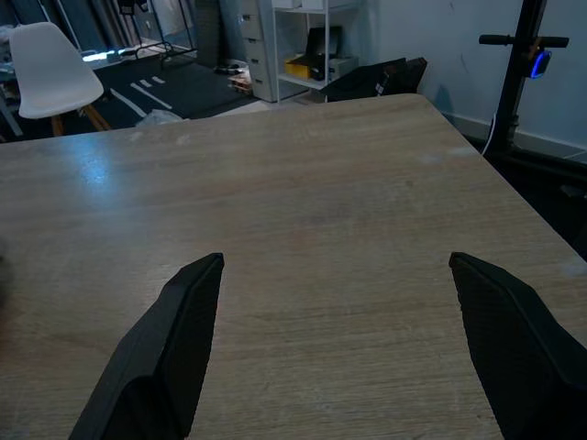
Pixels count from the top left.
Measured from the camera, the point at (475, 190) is 33.7 centimetres away.
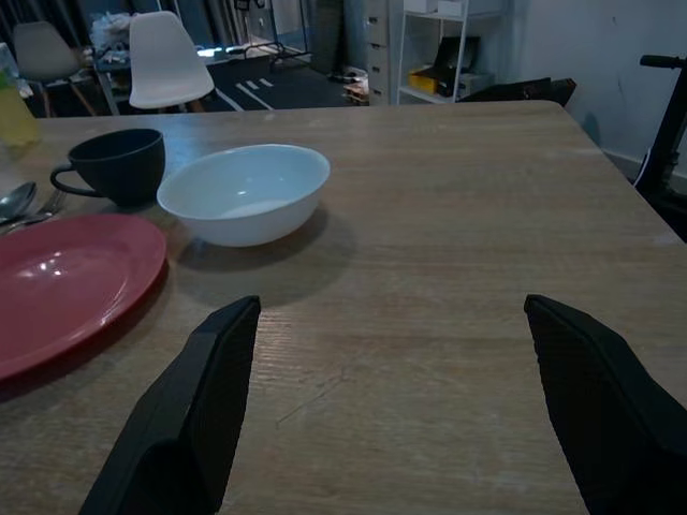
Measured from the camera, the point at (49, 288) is 32.7 centimetres away.
